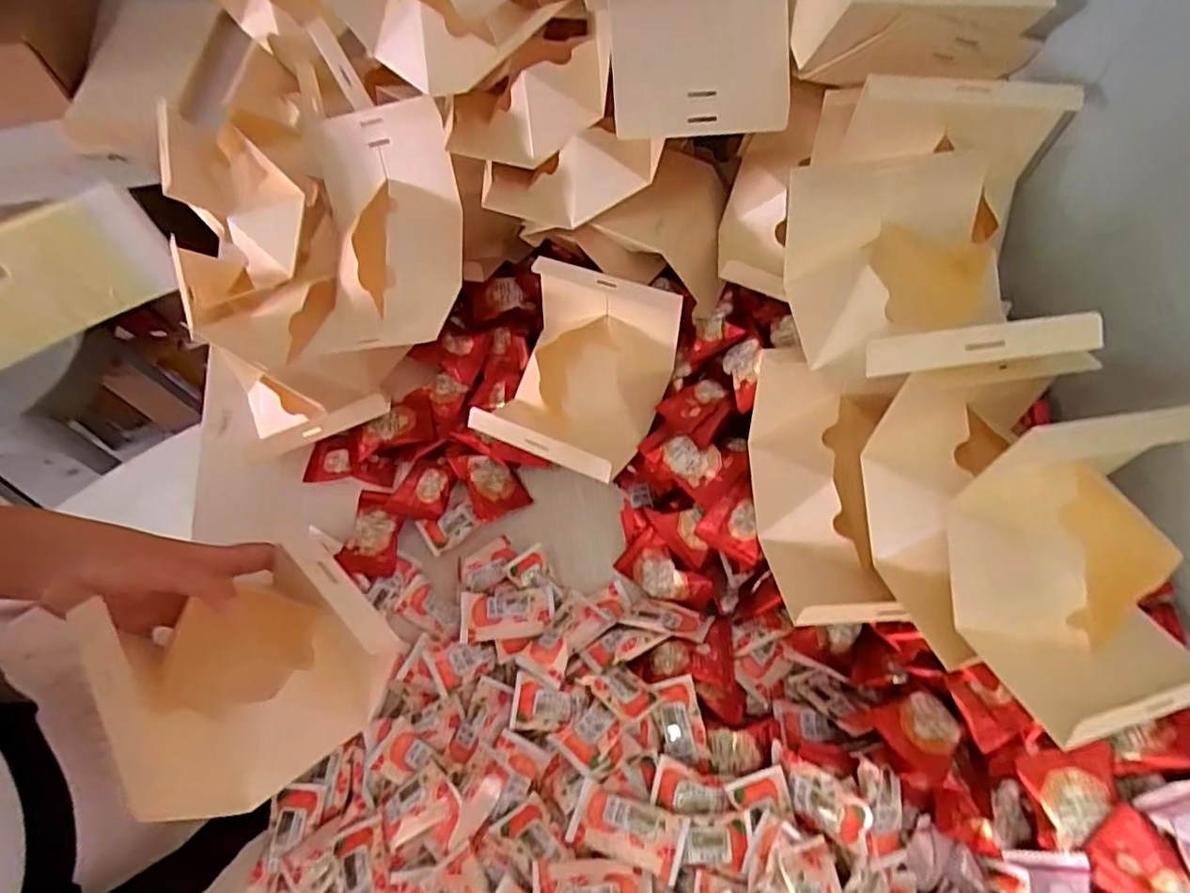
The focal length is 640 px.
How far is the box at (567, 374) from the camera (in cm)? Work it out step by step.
Edges: (620, 278), (545, 460)
True size ≈ 16.7 cm
Apparent size = √((620 − 545)² + (460 − 278)²) = 197 px
Distance = focal length × true size ÷ apparent size = 640 × 16.7 ÷ 197 = 54.3 cm
